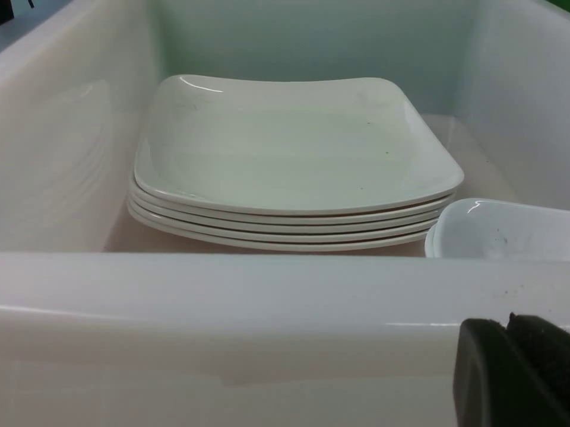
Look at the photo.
what is distance between the surface at 236,179 and the white bin at 217,308
[A] 55.2 centimeters [B] 26.5 centimeters [C] 239.2 centimeters [D] 114.9 centimeters
-> B
what depth is the white bin at 217,308 at
[A] 14.3 centimeters [B] 27.1 centimeters [C] 51.3 centimeters
-> A
Quick check: how far is the surface at 401,163 from the surface at 227,154?
[A] 30.5 centimeters [B] 13.9 centimeters
-> B
Depth to the surface at 401,163, please.
[A] 41.6 centimeters [B] 67.6 centimeters
-> A
Depth check: is the surface at 77,375 in front of the surface at 227,154 from the camera's point of view?
[A] Yes [B] No
-> A
What's the range from the camera to the surface at 523,234?
[A] 70.1 centimeters [B] 30.5 centimeters [C] 46.2 centimeters [D] 106.4 centimeters
-> B
When you look at this photo, can you tell me which of the two, the surface at 236,179 or the surface at 190,118, is positioned farther away from the camera that took it?
[A] the surface at 236,179 [B] the surface at 190,118
-> B
